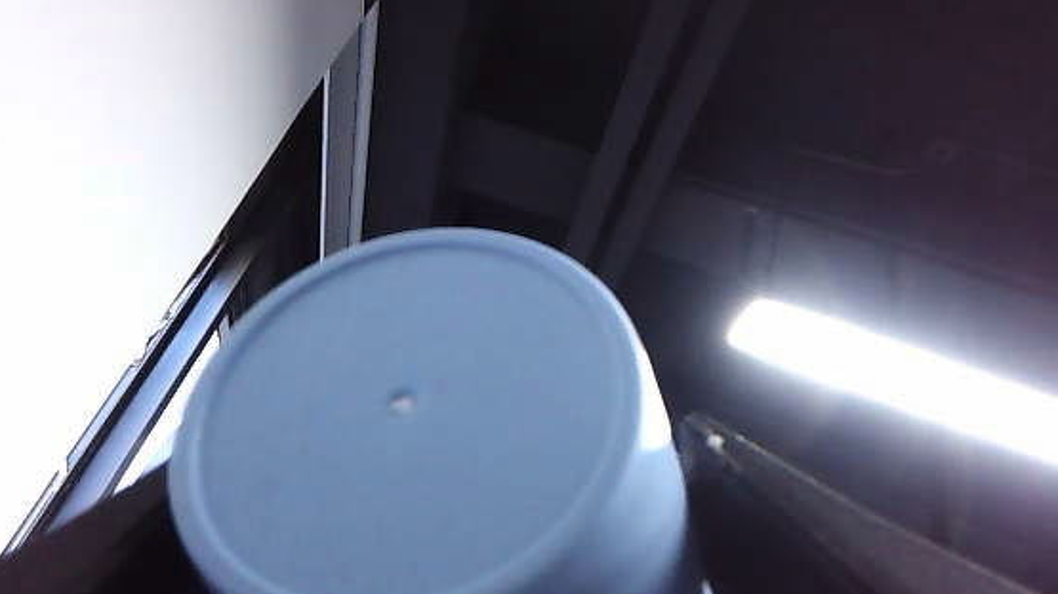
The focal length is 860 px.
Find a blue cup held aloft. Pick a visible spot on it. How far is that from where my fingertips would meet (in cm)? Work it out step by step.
Where the fingertips would meet: at (461, 448), depth: about 13.3 cm
Blue cup held aloft: at (412, 425), depth: about 9.8 cm
Forward = object depth - fingertip depth = 9.8 - 13.3 = -3.5 cm
Right of the fingertips: about -0.6 cm
Down from the fingertips: about -1.0 cm
Total distance = sqrt(forward^2 + right^2 + down^2) = sqrt((-3.5)^2 + (-0.6)^2 + (-1.0)^2) = 3.7 cm
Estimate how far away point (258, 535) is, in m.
0.09
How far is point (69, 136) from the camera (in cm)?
103.5
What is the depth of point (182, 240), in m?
1.45
